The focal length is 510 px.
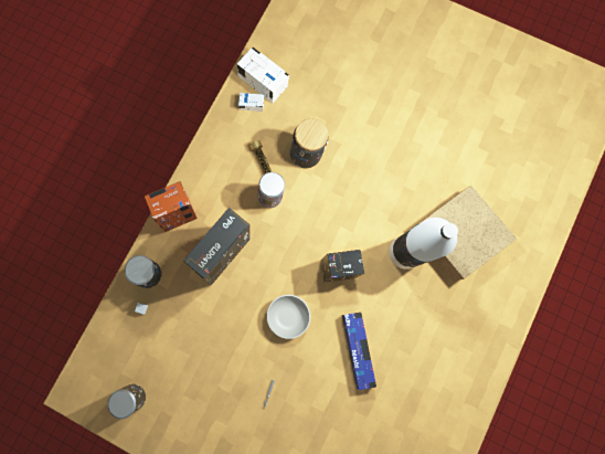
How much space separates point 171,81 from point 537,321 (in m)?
1.82

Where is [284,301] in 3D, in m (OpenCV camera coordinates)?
(-0.049, 0.191, 1.328)

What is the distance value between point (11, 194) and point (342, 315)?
1.57 metres

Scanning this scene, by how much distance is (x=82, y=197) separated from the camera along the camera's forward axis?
2.09 metres

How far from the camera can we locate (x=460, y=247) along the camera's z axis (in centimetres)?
134.0

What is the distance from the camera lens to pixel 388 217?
1.41m

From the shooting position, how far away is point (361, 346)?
130.2 centimetres

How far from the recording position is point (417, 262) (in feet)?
4.14

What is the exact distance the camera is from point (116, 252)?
2058 mm

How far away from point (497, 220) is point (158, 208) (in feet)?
2.77

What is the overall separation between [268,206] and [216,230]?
0.776ft

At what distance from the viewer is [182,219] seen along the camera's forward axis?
129.6 cm

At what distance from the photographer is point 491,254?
4.409 feet

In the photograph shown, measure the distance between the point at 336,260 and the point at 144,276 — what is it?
46.6 centimetres

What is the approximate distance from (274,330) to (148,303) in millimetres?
337

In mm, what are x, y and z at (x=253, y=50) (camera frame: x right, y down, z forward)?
(-135, -480, 1390)

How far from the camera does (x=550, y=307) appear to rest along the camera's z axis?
2.19 meters

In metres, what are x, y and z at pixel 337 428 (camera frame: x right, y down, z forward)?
(0.084, 0.500, 1.293)
